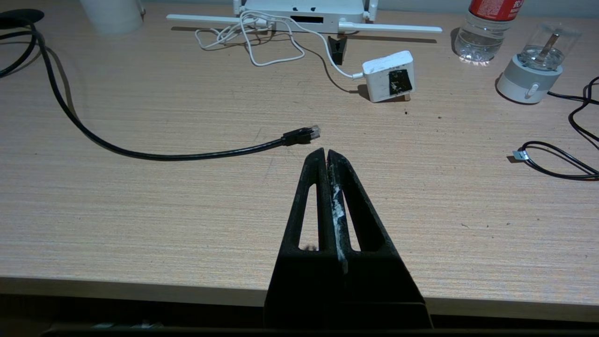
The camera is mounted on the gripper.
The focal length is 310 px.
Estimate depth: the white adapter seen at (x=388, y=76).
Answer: about 0.359 metres
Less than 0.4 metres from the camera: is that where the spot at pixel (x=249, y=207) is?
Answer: yes
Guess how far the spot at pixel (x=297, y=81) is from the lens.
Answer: about 0.413 metres
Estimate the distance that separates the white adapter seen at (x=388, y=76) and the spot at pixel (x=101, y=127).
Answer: about 0.331 metres
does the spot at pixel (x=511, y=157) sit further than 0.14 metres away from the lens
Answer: yes
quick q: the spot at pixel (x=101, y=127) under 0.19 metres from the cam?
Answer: no
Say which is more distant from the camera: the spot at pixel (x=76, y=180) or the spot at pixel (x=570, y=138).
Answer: the spot at pixel (x=570, y=138)
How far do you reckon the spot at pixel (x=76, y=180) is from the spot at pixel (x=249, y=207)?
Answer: about 0.169 metres
